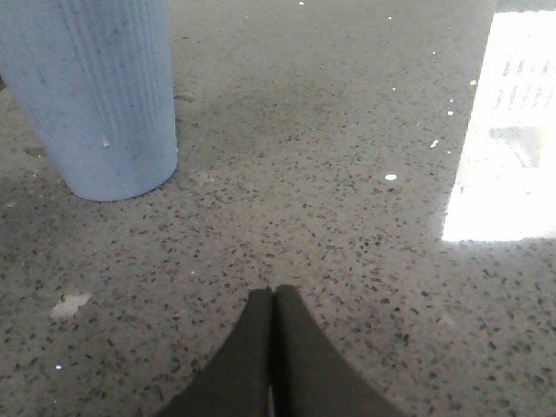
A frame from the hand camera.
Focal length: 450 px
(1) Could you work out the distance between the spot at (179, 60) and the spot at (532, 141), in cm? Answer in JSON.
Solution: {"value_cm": 26.3}
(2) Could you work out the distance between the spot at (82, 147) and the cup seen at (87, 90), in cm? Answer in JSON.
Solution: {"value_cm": 3.0}
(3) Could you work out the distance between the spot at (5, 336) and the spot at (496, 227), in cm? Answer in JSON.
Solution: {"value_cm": 19.4}
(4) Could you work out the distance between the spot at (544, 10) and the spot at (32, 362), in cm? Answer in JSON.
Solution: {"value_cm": 49.2}
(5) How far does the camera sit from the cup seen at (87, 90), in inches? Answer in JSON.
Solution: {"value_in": 6.8}
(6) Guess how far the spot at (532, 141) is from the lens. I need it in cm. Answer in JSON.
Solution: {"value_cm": 24.4}
